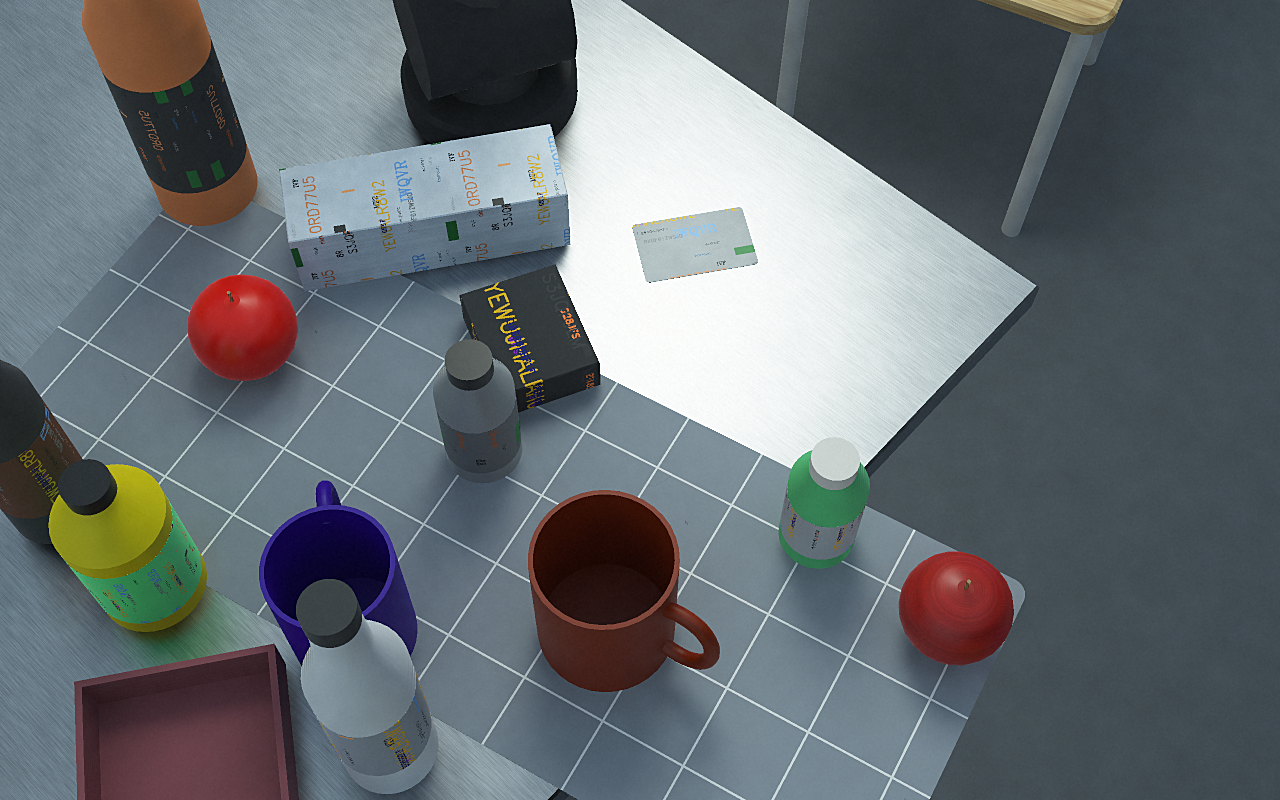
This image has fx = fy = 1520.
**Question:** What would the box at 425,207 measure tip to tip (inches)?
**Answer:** 7.8 in.

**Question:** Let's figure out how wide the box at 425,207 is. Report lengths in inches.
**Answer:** 3.5 in.

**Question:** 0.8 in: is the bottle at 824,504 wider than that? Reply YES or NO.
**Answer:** YES.

